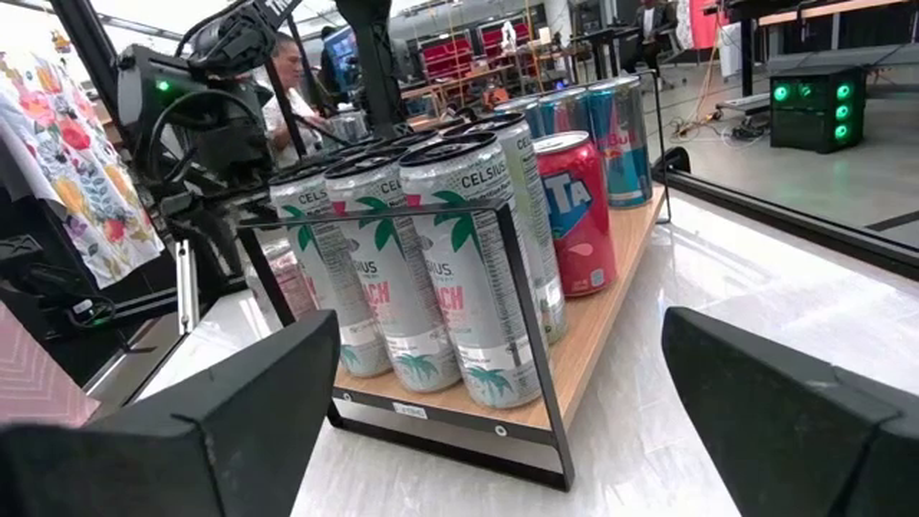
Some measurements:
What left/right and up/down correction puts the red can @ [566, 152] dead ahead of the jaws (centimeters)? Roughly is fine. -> right 7 and up 1
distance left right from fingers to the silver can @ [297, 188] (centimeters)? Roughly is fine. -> left 11
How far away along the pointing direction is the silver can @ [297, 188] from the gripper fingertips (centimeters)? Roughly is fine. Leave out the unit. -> 19
